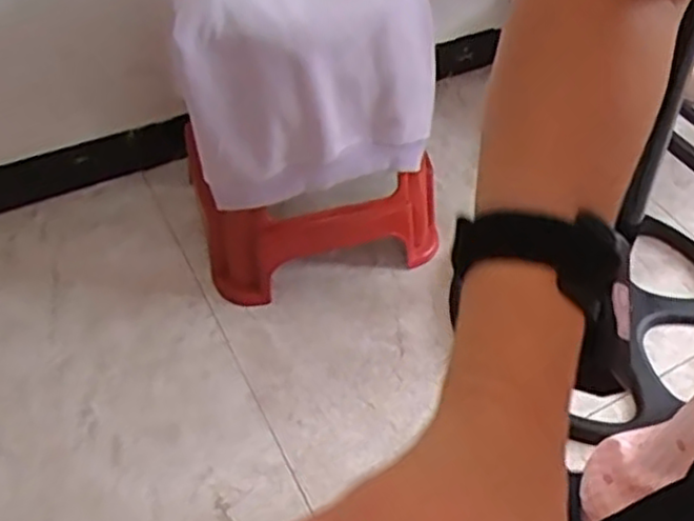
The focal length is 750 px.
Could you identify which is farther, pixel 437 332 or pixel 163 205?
pixel 163 205

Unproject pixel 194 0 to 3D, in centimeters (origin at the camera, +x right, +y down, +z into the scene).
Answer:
(-19.5, -33.4, 97.3)

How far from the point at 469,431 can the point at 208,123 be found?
76.6cm

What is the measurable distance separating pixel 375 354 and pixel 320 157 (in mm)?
312

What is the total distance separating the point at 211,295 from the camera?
1283 mm

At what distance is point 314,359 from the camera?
1.14 m

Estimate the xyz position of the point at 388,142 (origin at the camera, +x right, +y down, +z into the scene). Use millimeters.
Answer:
(60, -168, 1061)

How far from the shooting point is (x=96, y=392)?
113.8 centimetres

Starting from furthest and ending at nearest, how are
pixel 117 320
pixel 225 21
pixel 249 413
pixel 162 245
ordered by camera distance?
pixel 162 245, pixel 117 320, pixel 249 413, pixel 225 21

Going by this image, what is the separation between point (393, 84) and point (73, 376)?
0.64m

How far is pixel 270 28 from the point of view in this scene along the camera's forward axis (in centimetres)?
95.1

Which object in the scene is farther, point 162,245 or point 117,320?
point 162,245

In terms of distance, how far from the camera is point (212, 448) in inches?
41.21

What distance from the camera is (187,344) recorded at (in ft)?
3.77

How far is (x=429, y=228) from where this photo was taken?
1.27 metres

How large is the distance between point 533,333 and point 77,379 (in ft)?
3.33

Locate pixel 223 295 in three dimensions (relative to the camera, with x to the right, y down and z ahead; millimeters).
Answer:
(-199, 55, 1259)

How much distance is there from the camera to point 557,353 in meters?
0.28

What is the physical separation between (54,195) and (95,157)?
0.11 metres

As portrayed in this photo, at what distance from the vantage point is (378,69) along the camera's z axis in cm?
100.0

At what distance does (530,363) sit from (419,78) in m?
0.82

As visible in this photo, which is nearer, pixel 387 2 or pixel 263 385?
pixel 387 2

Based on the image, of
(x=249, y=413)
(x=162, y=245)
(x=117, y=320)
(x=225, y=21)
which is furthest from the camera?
(x=162, y=245)
